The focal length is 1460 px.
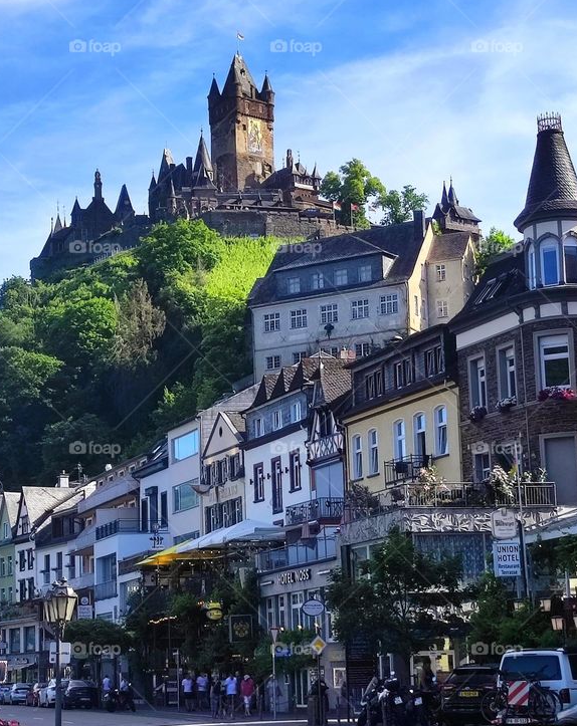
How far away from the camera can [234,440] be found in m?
66.3

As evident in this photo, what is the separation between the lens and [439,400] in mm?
48271

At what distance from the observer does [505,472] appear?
136 feet

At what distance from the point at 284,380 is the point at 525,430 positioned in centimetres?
2100

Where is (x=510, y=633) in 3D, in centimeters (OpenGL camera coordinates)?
(533, -650, -3518)

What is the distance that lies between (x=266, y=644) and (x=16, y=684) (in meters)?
29.1

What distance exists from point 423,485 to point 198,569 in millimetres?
20064

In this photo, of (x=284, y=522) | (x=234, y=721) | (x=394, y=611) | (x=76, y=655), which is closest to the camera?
(x=394, y=611)

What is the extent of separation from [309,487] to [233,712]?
11271 mm

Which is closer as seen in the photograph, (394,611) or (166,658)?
(394,611)

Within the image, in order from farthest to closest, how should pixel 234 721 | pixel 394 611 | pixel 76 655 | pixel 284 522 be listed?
pixel 76 655 > pixel 284 522 > pixel 234 721 > pixel 394 611

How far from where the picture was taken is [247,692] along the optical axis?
160 ft

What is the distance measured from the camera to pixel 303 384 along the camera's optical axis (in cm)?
5992

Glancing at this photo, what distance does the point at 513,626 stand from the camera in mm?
35088

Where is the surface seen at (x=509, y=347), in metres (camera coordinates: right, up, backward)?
(6.70, 0.46, -44.37)

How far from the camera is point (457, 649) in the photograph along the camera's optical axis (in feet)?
138

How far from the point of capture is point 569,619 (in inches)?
1434

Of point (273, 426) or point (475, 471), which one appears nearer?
point (475, 471)

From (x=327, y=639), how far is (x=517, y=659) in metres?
19.8

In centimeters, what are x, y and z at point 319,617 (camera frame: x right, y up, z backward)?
(105, -868, -4985)

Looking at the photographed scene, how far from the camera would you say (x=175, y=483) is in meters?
73.4

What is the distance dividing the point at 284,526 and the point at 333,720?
43.8 feet

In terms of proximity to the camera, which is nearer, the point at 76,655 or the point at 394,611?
the point at 394,611
